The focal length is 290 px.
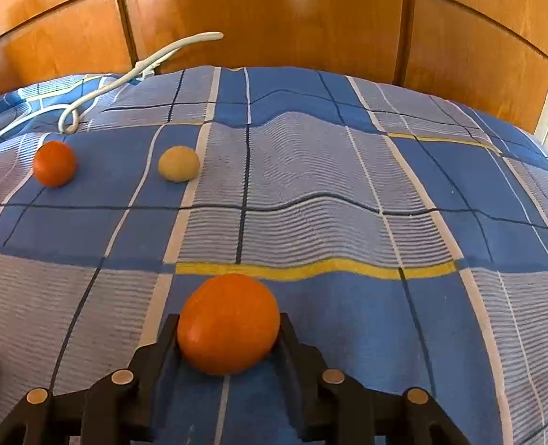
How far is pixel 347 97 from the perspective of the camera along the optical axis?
0.304 metres

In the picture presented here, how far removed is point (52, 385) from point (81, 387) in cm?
1.6

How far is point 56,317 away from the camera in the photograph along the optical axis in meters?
0.113

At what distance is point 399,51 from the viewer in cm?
35.1

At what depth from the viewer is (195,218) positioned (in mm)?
171

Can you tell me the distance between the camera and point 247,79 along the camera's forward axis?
0.326 m

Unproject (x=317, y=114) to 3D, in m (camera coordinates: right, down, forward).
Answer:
(0.044, -0.102, 0.261)

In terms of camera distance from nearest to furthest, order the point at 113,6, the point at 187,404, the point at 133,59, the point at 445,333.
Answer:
the point at 187,404, the point at 445,333, the point at 113,6, the point at 133,59

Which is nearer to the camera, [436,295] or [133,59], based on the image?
[436,295]

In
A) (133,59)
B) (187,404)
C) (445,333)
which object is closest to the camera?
(187,404)

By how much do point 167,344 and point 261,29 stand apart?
0.391 meters

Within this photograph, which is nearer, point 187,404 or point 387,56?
point 187,404

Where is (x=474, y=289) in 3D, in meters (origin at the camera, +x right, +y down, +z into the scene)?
(0.123, 0.036, 0.141)

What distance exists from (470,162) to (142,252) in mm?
300

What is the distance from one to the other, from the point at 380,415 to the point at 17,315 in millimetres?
179

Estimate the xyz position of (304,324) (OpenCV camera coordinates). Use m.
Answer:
(0.014, 0.045, 0.124)

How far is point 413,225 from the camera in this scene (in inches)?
6.94

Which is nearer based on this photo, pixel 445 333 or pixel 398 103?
pixel 445 333

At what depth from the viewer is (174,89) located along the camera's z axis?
0.300m

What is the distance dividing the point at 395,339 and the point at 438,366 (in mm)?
27

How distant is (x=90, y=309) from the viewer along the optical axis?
0.396 ft

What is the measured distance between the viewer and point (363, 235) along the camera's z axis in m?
0.164

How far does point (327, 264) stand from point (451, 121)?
0.298 m
